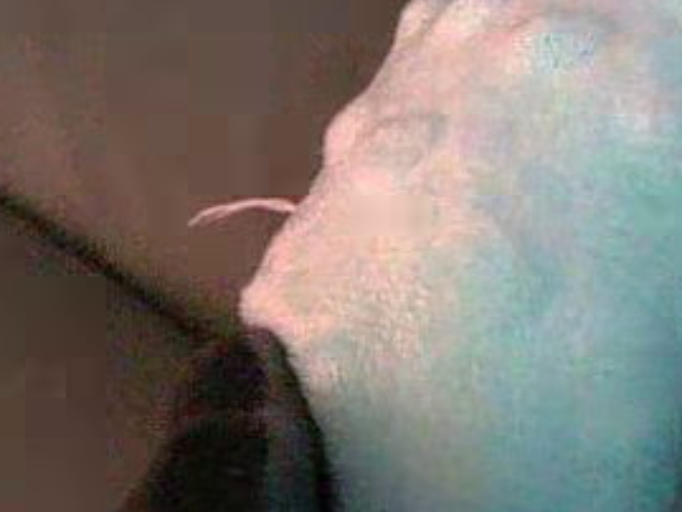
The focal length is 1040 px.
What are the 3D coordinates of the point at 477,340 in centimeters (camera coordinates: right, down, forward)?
(1.1, 0.7, 8.2)

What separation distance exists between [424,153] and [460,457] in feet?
0.089

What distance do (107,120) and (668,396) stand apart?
0.509 ft

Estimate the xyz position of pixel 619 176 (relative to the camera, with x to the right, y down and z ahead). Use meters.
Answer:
(0.024, -0.007, 0.087)

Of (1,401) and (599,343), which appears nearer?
(599,343)

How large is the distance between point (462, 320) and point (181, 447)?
24mm

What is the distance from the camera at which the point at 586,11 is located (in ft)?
0.320

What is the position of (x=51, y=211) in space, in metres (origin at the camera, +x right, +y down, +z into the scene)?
(-0.056, -0.008, 0.208)

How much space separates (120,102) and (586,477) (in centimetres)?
15.7

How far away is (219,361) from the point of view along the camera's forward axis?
8.3 cm

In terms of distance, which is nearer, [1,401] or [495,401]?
[495,401]

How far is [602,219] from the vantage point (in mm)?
85

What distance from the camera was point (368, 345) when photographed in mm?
85

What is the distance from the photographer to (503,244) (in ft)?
0.275

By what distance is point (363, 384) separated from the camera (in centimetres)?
8.4

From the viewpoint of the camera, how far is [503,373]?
0.081 m

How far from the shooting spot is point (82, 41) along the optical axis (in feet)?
0.726

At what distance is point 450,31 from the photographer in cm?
10.9
